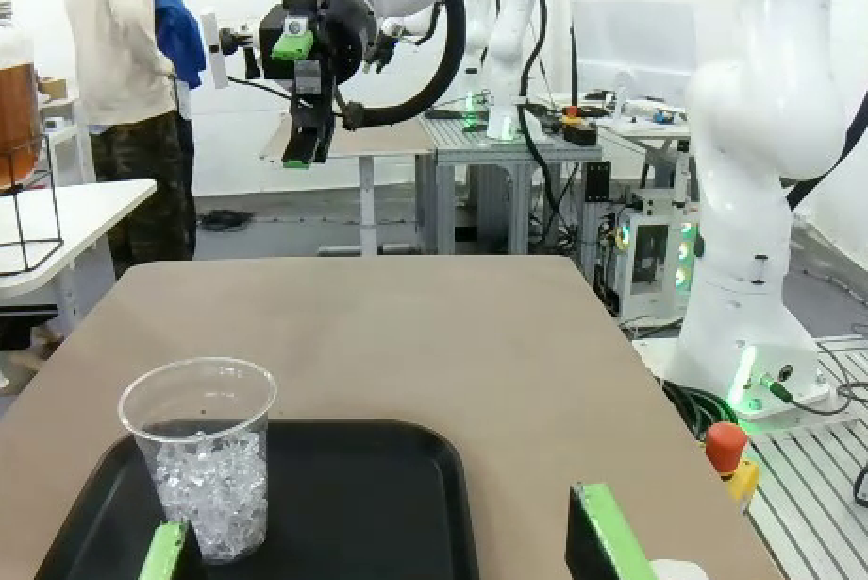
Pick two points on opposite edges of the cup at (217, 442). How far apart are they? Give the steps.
Actual size ≈ 12.5 cm
Edge pixels: (178, 361), (264, 540)
Size in the image = √((264 - 178)² + (540 - 361)²) = 199 px
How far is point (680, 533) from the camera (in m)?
0.41
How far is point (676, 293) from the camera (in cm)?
248.2
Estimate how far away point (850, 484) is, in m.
0.58
